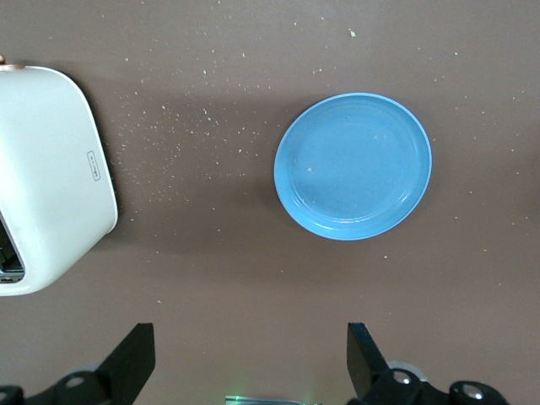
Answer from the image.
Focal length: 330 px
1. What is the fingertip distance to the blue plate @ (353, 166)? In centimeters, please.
About 31.3 centimeters
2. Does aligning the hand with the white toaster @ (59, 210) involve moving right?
No
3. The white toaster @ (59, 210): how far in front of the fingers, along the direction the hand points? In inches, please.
About 7.3 inches
